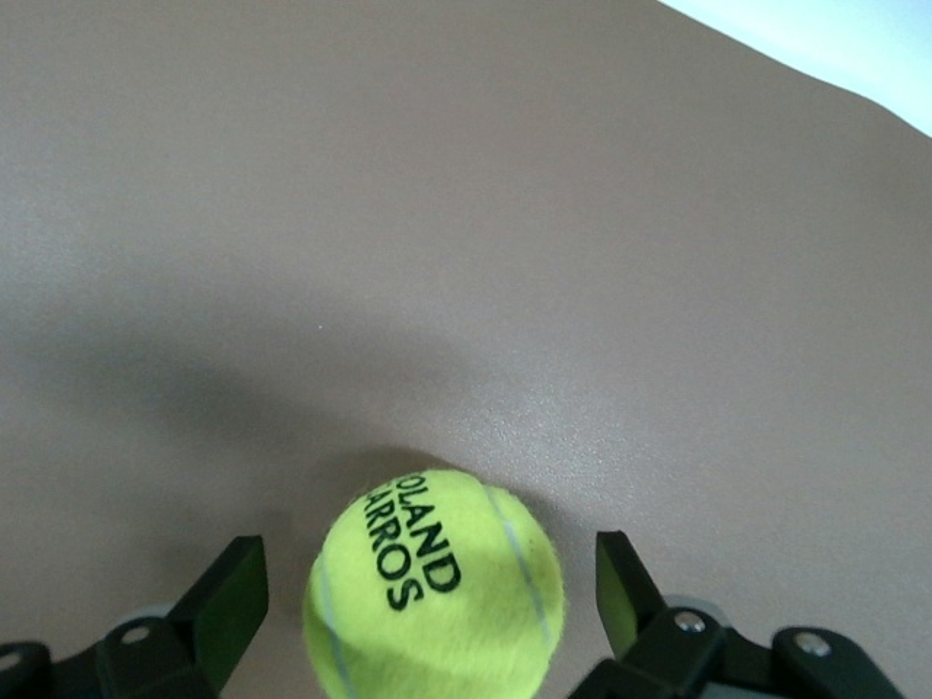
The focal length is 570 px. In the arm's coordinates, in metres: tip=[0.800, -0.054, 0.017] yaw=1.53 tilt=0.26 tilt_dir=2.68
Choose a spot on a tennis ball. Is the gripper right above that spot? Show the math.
Tennis ball: at (434, 593)
Going straight down, the gripper lands at: (432, 556)
Gap right in the picture ≈ -0.001 m
Gap up in the picture ≈ 0.001 m
Picture right, in the arm's axes = (cos(yaw), sin(yaw)) = (cos(1.53), sin(1.53)) = (0.041, 0.999)
Picture up, in the arm's axes = (-sin(yaw), cos(yaw)) = (-0.999, 0.041)
Move = gap right × picture right + gap up × picture up = -0.001 × (0.041, 0.999) + 0.001 × (-0.999, 0.041) = (-0.001, -0.001) m
Target = tip + move = (0.800, -0.054) + (-0.001, -0.001) = (0.799, -0.055) m
Length of the move = √((-0.001)² + (-0.001)²) = 0.001 m
Lined up (within 0.02 m)? 0.001 < 0.02, so yes
